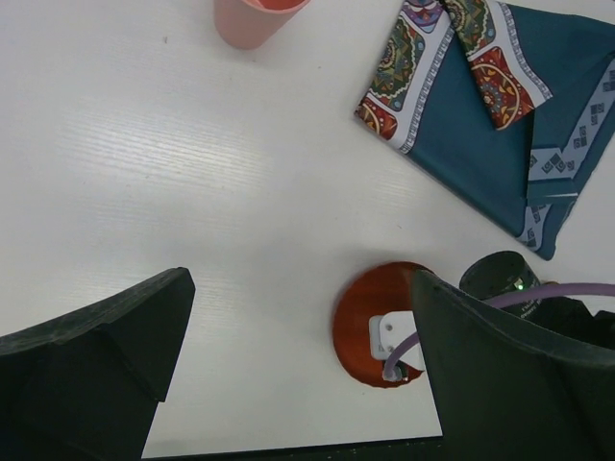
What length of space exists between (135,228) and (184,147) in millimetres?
100

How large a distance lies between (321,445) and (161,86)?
1.561 ft

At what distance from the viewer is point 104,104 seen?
1.209 ft

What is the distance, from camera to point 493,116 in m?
0.507

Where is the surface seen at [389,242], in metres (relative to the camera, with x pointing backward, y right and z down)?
(-0.492, 0.102, 0.011)

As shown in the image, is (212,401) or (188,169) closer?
(188,169)

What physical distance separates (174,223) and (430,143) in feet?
1.080

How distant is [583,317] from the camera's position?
29.1cm

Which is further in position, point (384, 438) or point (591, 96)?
point (591, 96)

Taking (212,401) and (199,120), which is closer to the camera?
(199,120)

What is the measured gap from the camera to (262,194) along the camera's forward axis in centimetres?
43.1

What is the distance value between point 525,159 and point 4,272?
652mm

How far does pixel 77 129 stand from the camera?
364mm

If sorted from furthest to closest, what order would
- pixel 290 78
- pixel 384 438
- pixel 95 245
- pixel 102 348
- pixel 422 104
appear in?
pixel 384 438
pixel 422 104
pixel 290 78
pixel 95 245
pixel 102 348

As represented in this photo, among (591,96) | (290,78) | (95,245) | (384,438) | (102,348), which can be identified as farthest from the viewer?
(591,96)

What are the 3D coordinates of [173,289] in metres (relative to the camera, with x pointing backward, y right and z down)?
(-0.132, -0.049, 0.020)

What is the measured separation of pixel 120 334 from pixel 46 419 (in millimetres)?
27

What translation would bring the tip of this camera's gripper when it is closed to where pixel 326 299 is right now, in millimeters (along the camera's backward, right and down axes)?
(-322, 23, 65)

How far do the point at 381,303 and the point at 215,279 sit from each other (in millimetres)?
216

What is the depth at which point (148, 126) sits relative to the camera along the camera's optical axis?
38.4cm

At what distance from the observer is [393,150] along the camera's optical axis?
1.568 feet

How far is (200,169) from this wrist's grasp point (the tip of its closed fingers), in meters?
0.294

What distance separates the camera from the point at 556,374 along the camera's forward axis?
6.1cm

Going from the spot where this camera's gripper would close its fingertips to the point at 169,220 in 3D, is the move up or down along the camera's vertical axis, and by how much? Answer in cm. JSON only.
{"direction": "up", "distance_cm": 3.1}

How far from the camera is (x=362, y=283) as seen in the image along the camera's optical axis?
0.482 m

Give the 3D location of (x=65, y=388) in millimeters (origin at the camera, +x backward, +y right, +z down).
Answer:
(-76, -51, 32)

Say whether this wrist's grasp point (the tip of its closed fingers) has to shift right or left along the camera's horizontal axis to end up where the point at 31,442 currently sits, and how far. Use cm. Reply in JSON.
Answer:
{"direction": "left", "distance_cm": 4.9}
